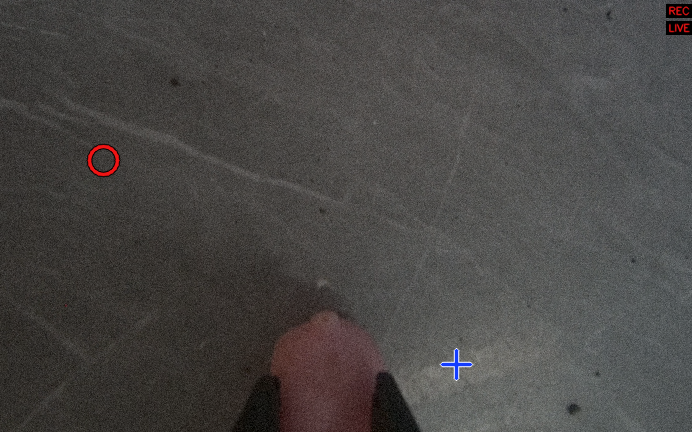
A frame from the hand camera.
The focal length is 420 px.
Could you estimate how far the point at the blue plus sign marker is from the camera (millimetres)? 132 millimetres.
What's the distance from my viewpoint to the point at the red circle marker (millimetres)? 114 millimetres.
